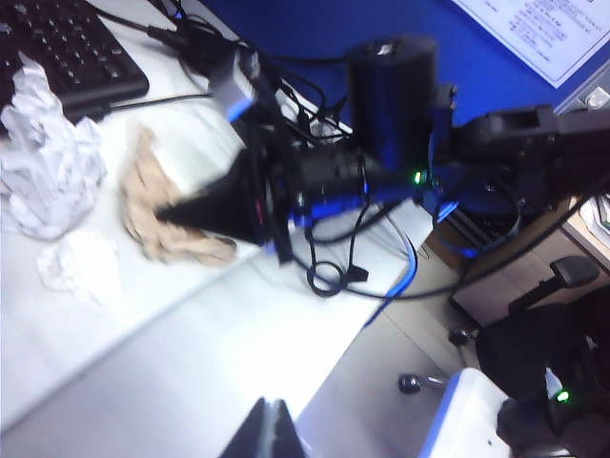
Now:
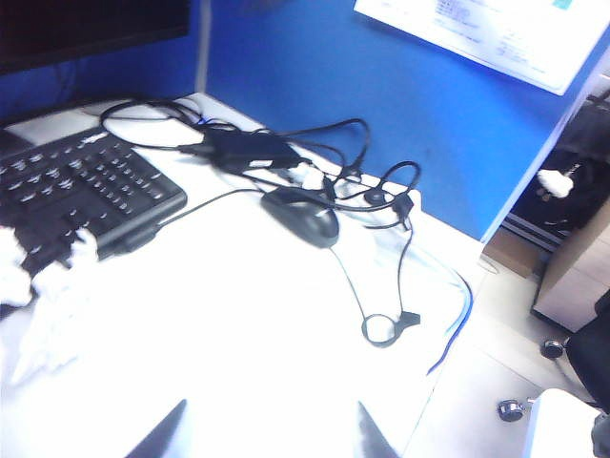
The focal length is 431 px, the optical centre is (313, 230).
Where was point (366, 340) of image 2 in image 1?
[309, 286]
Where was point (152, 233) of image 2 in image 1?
[100, 113]
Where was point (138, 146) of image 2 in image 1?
[103, 14]
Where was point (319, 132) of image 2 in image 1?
[305, 65]
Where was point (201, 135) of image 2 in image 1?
[176, 26]
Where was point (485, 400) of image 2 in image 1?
[390, 371]
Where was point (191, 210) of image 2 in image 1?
[151, 101]
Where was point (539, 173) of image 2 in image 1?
hidden
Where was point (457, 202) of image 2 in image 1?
hidden
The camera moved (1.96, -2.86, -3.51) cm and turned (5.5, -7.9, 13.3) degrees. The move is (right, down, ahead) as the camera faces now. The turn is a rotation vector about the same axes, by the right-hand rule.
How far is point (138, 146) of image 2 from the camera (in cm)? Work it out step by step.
In image 1: (103, 14)
Lens distortion: small
With the camera's turn undone = (103, 14) rotated by (-5.5, 7.9, -13.3) degrees = (143, 116)
Parallax in y = 116 - 146 = -30 px
Pixels from centre = 116 - 230 = -114 px
Depth = (focal length * move down - pixels from centre * move ahead) / parallax = (431 * (-2.86) - (-114) * (-3.51)) / (-30) = (-1232.66 - 400.14) / (-30) = -1632.8 / (-30) = 54.4 cm
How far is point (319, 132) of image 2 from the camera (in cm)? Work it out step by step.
In image 1: (305, 65)
Lens distortion: small
With the camera's turn undone = (305, 65) rotated by (-5.5, 7.9, -13.3) degrees = (331, 110)
Parallax in y = 110 - 132 = -22 px
Pixels from centre = 110 - 230 = -120 px
Depth = (focal length * move down - pixels from centre * move ahead) / parallax = (431 * (-2.86) - (-120) * (-3.51)) / (-22) = (-1232.66 - 421.2) / (-22) = -1653.86 / (-22) = 75.2 cm
